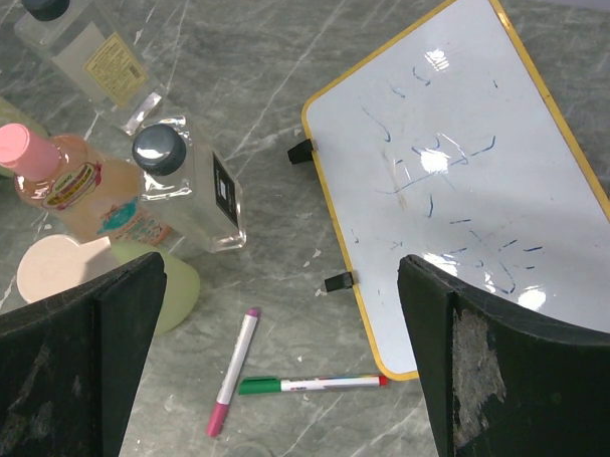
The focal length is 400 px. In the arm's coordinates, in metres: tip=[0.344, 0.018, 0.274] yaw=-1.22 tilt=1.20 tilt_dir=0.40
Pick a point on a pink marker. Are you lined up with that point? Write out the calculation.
Pink marker: at (220, 411)
Spot straight below the gripper: (323, 311)
Offset right in the image: about -0.099 m
Offset up in the image: about -0.093 m
Image right, in the arm's axes = (cos(yaw), sin(yaw)) = (cos(-1.22), sin(-1.22)) = (0.344, -0.939)
Image up, in the arm's axes = (-sin(yaw), cos(yaw)) = (0.939, 0.344)
Move = offset right * image right + offset up * image up = -0.099 * (0.344, -0.939) + (-0.093) * (0.939, 0.344) = (-0.121, 0.061) m
Target = tip + move = (0.344, 0.018) + (-0.121, 0.061) = (0.223, 0.079) m
Length of the move = sqrt((-0.121)^2 + 0.061^2) = 0.136 m
Lined up (within 0.02 m)? 0.136 >= 0.02, so no
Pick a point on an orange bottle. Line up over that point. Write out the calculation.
Orange bottle: at (81, 186)
Spot straight below the gripper: (323, 311)
Offset right in the image: about -0.174 m
Offset up in the image: about 0.082 m
Image right, in the arm's axes = (cos(yaw), sin(yaw)) = (cos(-1.22), sin(-1.22)) = (0.344, -0.939)
Image up, in the arm's axes = (-sin(yaw), cos(yaw)) = (0.939, 0.344)
Move = offset right * image right + offset up * image up = -0.174 * (0.344, -0.939) + 0.082 * (0.939, 0.344) = (0.017, 0.192) m
Target = tip + move = (0.344, 0.018) + (0.017, 0.192) = (0.361, 0.210) m
Length of the move = sqrt(0.017^2 + 0.192^2) = 0.193 m
Lined up before moving (within 0.02 m)? 0.193 >= 0.02, so no
